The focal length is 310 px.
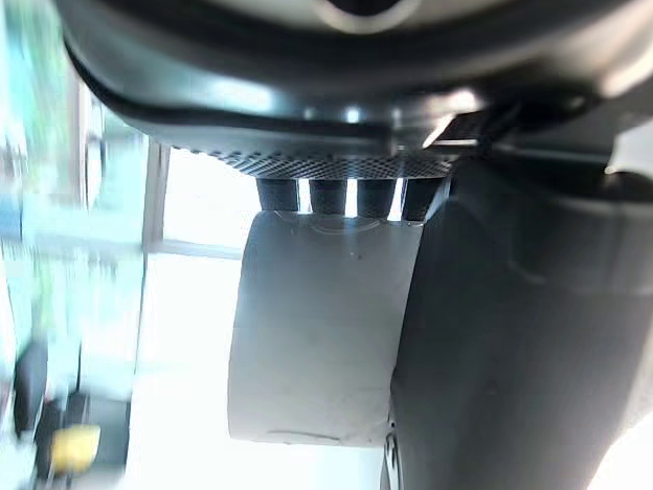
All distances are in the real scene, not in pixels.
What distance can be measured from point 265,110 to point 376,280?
4.6 centimetres

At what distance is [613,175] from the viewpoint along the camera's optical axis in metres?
0.04

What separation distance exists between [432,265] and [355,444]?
0.05 meters

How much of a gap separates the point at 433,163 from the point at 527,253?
29mm

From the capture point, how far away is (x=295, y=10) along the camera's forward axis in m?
0.04

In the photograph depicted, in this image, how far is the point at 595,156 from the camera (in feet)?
0.15

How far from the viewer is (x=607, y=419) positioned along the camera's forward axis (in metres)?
0.04

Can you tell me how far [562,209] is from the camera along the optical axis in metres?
0.04

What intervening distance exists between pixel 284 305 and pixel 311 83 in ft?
0.16

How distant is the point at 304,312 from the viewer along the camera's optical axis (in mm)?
77

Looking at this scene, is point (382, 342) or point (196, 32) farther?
point (382, 342)

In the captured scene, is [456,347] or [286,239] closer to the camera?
[456,347]

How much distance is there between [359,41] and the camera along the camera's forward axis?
0.136ft

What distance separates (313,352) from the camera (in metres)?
0.07

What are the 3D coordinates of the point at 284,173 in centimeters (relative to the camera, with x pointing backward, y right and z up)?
(-8.0, -1.0, 1.8)

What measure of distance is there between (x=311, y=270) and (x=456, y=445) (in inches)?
1.87

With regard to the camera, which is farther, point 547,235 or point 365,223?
point 365,223

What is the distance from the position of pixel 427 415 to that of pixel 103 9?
8.1cm

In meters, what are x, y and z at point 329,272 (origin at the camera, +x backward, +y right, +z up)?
(-0.079, 0.001, -0.007)

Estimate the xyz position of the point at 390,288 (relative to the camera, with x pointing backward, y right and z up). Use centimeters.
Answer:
(-7.6, 1.6, -1.1)

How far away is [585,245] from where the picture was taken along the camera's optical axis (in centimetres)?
3.7
